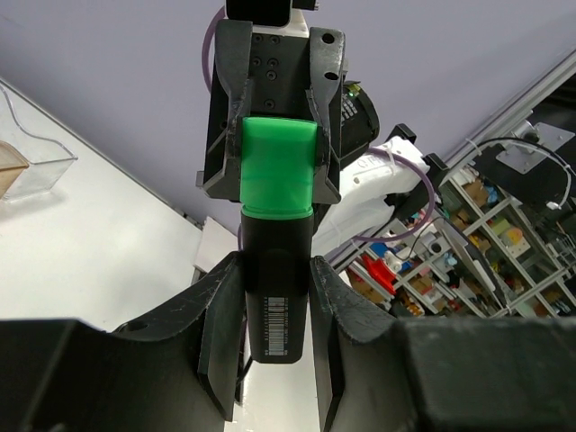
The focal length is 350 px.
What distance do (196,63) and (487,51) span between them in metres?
0.55

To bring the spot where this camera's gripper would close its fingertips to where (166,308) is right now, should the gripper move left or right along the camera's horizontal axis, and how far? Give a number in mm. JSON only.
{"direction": "left", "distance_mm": 25}

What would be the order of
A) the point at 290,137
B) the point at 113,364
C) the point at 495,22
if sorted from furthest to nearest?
the point at 495,22 → the point at 290,137 → the point at 113,364

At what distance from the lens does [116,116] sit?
2.175 ft

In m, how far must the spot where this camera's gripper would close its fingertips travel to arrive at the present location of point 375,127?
0.19

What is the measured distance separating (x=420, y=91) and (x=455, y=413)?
753mm

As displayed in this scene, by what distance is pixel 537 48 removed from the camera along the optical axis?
668 millimetres

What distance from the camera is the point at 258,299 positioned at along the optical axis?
0.473 feet

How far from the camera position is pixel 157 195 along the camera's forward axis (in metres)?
0.72

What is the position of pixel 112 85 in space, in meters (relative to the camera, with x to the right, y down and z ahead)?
(-0.326, -0.247, 0.638)

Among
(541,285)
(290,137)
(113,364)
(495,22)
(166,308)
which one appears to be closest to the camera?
(113,364)

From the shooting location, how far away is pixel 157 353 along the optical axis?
5.0 centimetres

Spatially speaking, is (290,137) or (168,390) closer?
(168,390)

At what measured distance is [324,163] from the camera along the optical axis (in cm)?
13.1

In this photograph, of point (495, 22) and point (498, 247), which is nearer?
point (495, 22)

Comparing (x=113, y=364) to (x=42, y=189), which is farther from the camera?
(x=42, y=189)

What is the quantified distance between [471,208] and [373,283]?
3049mm

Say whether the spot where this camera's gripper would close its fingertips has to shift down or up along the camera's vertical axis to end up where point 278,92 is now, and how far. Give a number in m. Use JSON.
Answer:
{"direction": "up", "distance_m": 0.087}

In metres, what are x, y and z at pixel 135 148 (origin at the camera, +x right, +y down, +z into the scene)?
(-0.307, -0.144, 0.694)

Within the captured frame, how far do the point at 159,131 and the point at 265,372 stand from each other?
48.5cm

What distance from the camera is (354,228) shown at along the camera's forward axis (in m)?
0.50

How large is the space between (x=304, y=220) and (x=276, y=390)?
0.51 m

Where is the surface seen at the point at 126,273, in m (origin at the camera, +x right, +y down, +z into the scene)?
(-0.227, 0.072, 0.485)

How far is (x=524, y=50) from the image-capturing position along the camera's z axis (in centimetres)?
66.8

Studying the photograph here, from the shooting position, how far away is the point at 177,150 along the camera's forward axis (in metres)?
0.70

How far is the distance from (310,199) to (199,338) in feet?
0.25

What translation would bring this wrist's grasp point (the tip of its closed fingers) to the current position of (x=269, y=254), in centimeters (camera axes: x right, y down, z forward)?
(-0.2, -0.3, -1.2)
